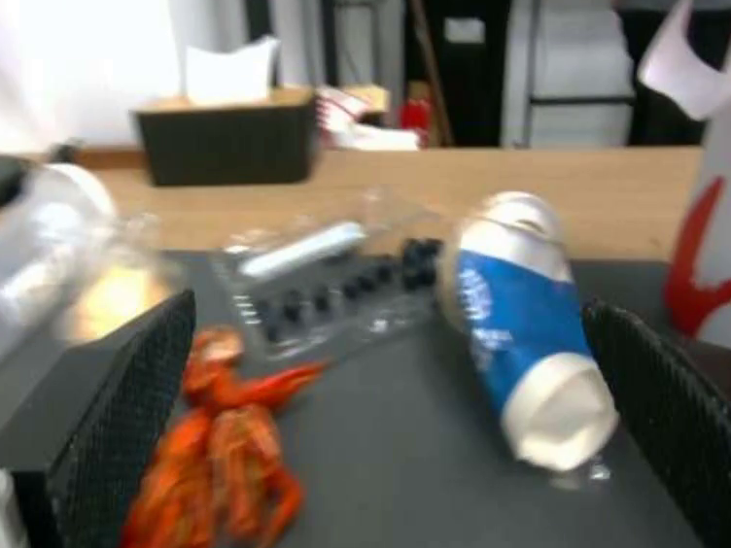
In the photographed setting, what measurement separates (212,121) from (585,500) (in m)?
0.503

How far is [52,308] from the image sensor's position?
1.296 feet

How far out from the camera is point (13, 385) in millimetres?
348

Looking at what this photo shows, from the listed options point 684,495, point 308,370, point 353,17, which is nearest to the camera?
point 684,495

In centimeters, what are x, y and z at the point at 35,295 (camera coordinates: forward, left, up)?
(38.1, 27.6, -1.4)

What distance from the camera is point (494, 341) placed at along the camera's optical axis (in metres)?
0.275

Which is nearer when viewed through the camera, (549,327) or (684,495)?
(684,495)

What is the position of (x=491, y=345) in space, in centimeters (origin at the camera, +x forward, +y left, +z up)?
(27.4, -7.2, -3.1)

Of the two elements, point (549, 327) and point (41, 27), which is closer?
point (549, 327)

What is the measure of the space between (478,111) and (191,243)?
7.428 feet

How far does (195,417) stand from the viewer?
0.958 ft

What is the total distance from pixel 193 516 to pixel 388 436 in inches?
4.61

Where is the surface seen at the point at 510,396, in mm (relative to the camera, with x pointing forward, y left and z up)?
(259, -79, -51)

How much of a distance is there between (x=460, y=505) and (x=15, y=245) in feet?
1.258

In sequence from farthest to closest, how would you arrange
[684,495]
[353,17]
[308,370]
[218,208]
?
1. [353,17]
2. [218,208]
3. [308,370]
4. [684,495]

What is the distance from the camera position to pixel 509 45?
2440 mm

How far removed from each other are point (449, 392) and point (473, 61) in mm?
2368

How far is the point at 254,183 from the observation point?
0.607m

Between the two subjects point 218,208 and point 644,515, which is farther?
point 218,208

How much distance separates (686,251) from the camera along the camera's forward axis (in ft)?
1.089

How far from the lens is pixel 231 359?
34.6 cm

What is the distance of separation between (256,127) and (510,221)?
0.363 meters

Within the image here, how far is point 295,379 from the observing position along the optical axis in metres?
0.311
